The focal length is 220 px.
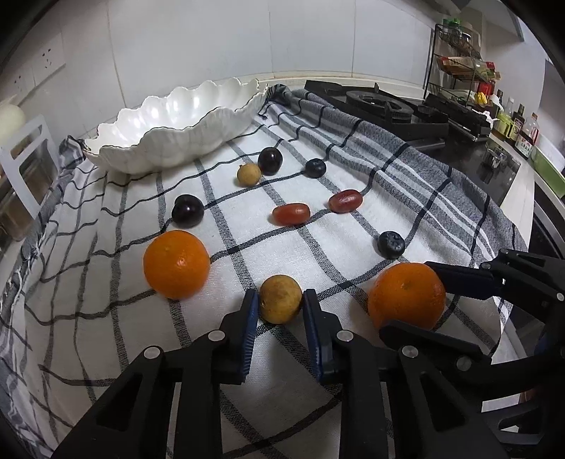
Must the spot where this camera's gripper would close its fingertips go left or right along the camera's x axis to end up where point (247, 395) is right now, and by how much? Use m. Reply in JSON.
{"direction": "left", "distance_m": 0.018}

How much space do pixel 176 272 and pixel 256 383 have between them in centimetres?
7.8

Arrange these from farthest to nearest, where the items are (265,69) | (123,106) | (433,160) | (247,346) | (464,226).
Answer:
(265,69), (123,106), (433,160), (464,226), (247,346)

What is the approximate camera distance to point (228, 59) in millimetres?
335

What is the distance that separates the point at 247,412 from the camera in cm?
8.9

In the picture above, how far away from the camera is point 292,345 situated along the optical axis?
4.52 inches

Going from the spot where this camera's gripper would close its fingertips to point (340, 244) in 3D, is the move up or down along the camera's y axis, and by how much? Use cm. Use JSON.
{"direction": "up", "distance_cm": 3.2}

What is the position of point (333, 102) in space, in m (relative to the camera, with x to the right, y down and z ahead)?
(0.078, -0.200, 0.264)

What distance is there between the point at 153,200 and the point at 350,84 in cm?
59.8

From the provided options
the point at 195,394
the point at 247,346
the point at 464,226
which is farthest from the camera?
the point at 464,226

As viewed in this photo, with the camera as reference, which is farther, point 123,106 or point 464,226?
point 123,106

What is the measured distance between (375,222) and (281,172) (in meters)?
0.109

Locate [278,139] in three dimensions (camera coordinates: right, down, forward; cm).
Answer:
(-0.2, -12.8, 25.7)

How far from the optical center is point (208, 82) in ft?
1.072

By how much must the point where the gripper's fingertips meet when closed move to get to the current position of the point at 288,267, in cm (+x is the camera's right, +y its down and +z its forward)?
(0.6, -1.6, 1.8)

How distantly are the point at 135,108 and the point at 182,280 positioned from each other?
436mm

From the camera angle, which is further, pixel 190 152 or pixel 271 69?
pixel 271 69

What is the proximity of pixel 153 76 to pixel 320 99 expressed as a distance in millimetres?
339

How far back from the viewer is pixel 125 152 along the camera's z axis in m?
0.164

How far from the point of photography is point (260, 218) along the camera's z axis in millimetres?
179

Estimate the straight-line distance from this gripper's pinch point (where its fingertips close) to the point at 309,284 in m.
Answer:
0.022

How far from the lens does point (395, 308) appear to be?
97mm

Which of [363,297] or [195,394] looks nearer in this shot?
[195,394]

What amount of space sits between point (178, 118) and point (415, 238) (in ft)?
1.377

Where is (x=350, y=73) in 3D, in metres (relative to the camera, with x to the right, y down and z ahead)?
(0.204, -0.486, 0.470)

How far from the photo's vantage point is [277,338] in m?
0.118

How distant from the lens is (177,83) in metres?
0.327
